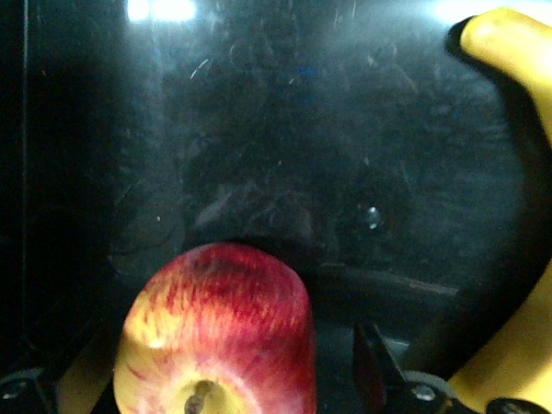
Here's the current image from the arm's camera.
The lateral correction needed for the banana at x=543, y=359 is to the right.
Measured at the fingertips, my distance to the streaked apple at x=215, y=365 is 44 mm.
